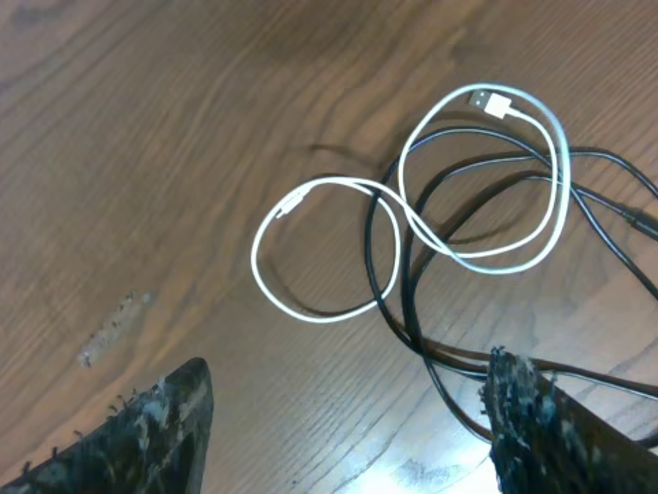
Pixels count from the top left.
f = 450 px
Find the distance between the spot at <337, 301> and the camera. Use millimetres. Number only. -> 329
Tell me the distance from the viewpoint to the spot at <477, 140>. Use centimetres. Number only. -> 31.1
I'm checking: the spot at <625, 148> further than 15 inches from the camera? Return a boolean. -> false
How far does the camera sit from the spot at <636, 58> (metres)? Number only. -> 0.293
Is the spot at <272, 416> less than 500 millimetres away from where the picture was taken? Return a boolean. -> true
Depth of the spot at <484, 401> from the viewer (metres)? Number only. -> 0.312
